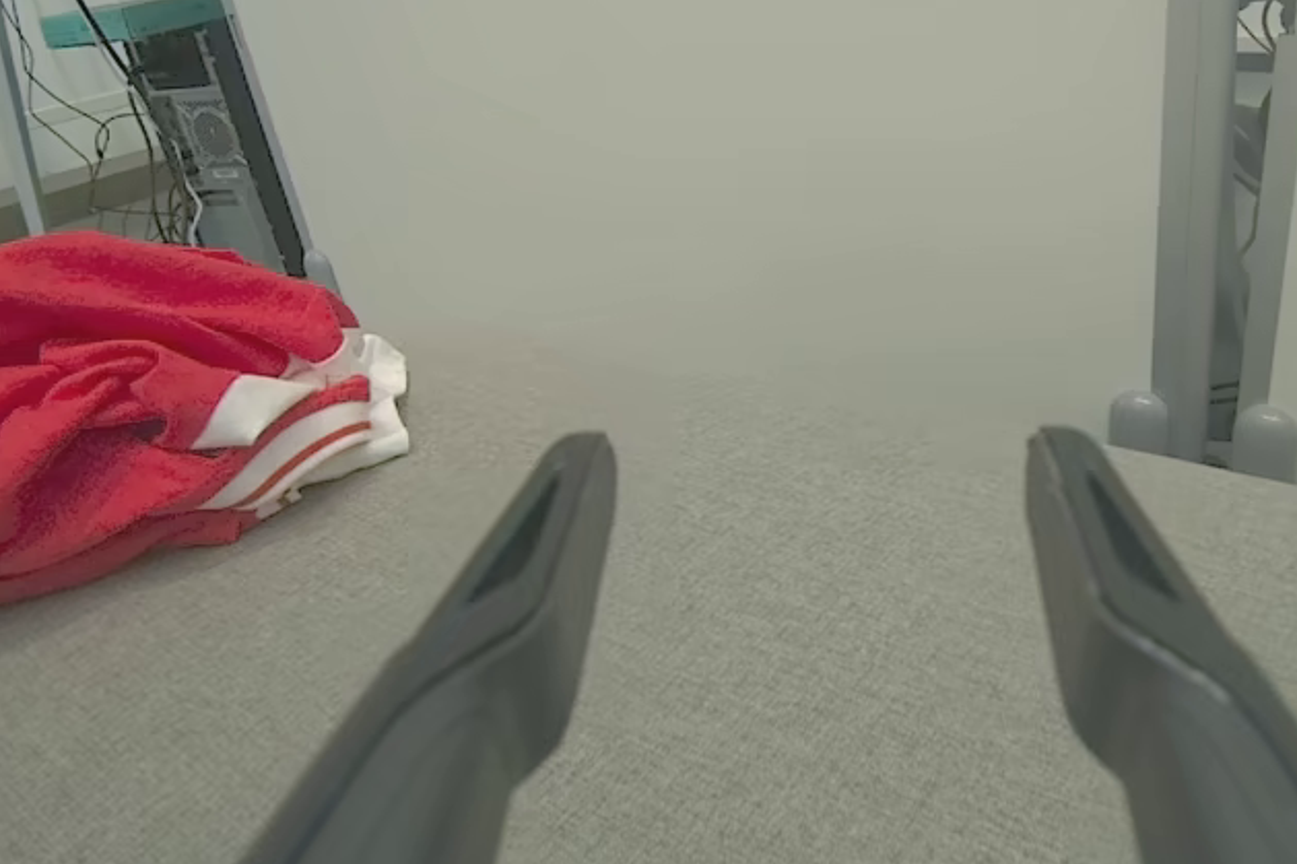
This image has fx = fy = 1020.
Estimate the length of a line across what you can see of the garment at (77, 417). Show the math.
Real size: about 12.3 cm
Opposite edges: (29, 240), (118, 565)
Size in the image = sqrt((118 - 29)^2 + (565 - 240)^2) = 337 px
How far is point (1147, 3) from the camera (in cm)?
56.2
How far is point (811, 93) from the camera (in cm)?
70.2
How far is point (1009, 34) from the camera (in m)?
0.610
